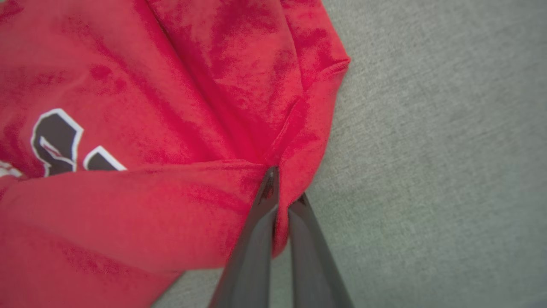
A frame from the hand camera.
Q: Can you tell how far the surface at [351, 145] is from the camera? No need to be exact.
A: Looks like 12 cm.
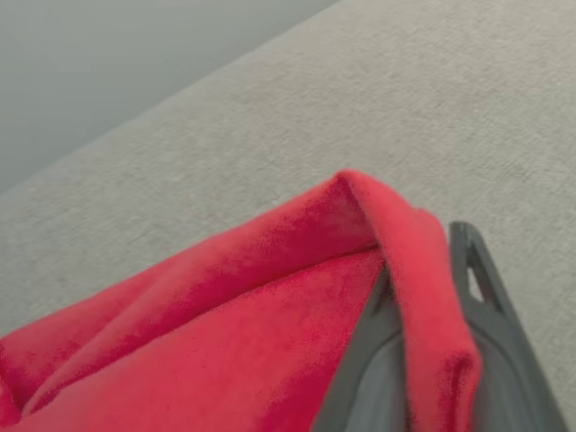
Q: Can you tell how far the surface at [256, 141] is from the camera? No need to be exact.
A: Looks like 34 cm.
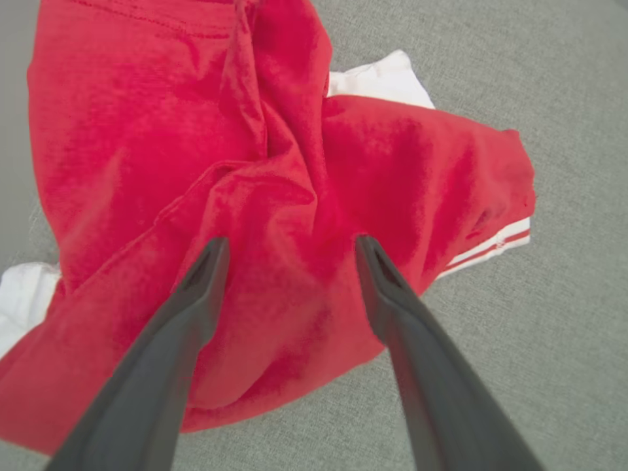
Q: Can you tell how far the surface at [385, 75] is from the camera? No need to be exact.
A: Looks like 18 cm.
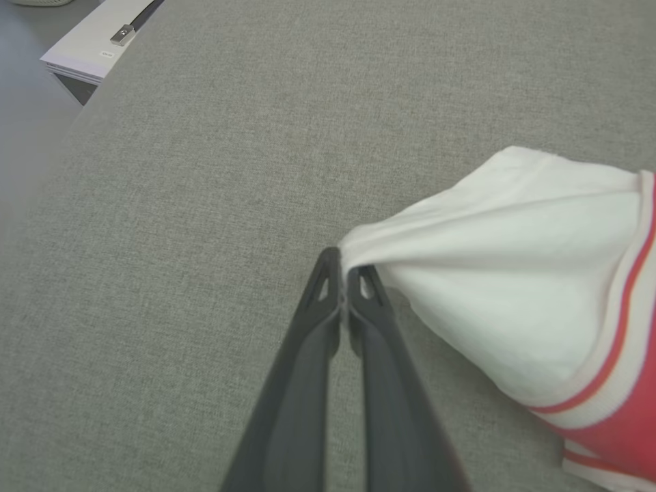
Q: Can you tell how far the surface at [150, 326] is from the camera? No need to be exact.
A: Looks like 17 cm.
